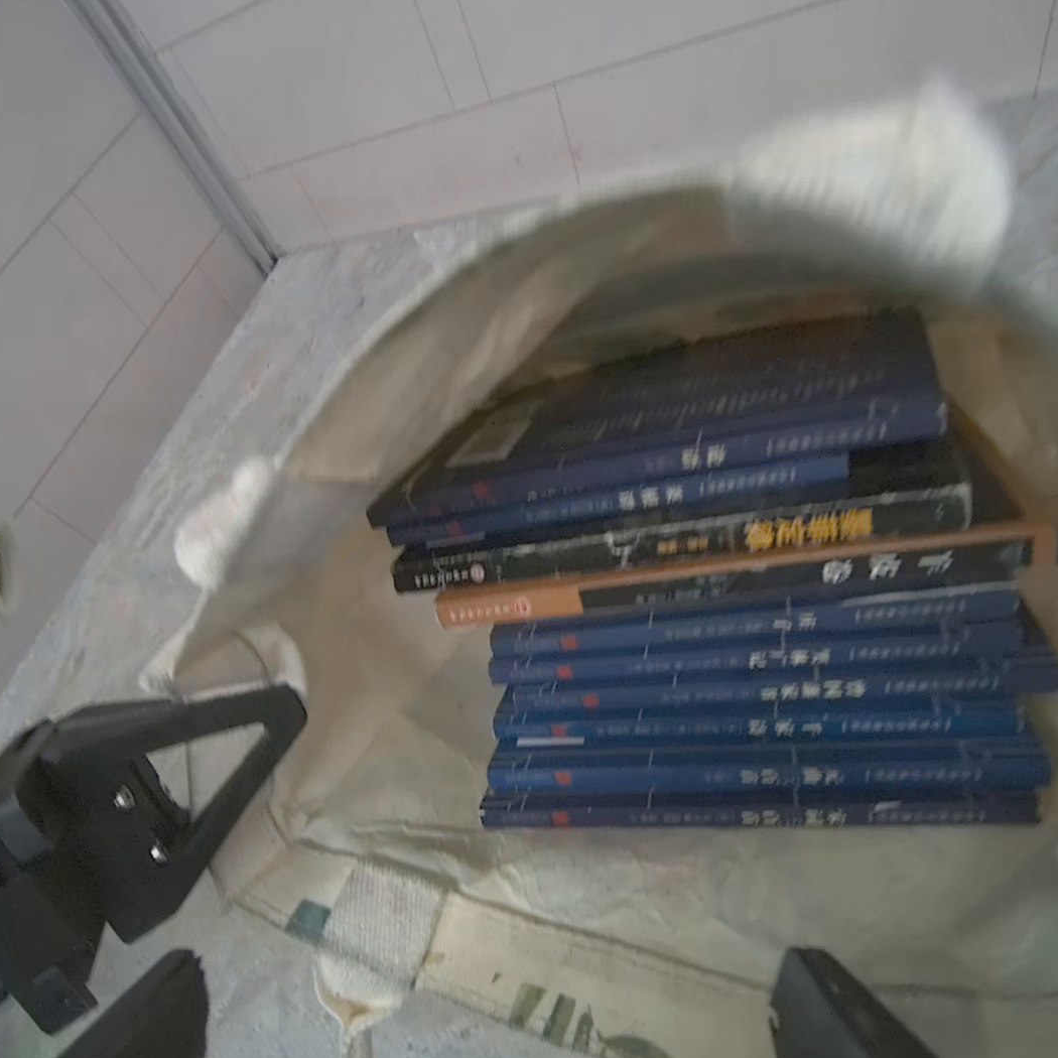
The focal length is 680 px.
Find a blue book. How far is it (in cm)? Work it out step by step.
Location: (817, 612)
Opposite edges: (491, 645), (1017, 593)
Apparent size = √((1017 - 491)² + (645 - 593)²) = 529 px
Real size ≈ 18.1 cm
Distance = focal length × real size / apparent size = 680 × 18.1 / 529 = 23.3 cm
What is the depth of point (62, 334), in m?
0.67
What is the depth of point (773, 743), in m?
0.24
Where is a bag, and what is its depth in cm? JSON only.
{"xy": [603, 930], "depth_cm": 22.6}
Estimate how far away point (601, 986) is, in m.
0.21
